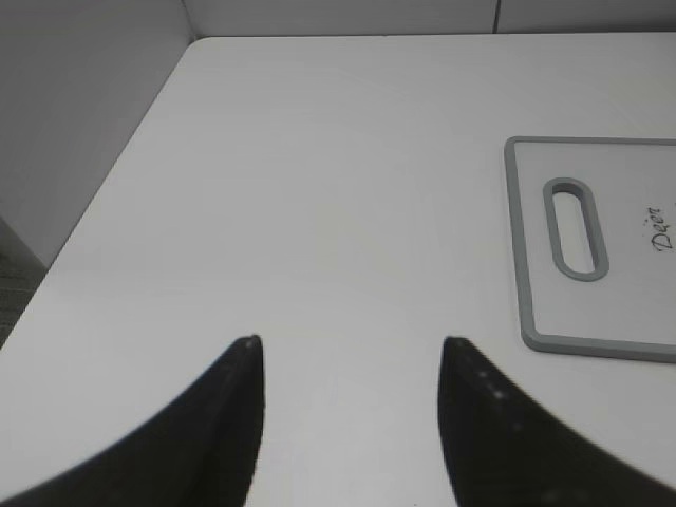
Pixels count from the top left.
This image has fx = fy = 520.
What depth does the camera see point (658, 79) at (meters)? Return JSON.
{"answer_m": 0.545}

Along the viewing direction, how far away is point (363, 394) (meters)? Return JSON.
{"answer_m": 0.350}

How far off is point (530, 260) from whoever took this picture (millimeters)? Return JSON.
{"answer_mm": 404}

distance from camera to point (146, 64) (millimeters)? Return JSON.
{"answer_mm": 582}

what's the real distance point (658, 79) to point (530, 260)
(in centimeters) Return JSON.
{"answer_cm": 29.5}

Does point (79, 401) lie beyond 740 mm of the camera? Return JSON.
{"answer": false}

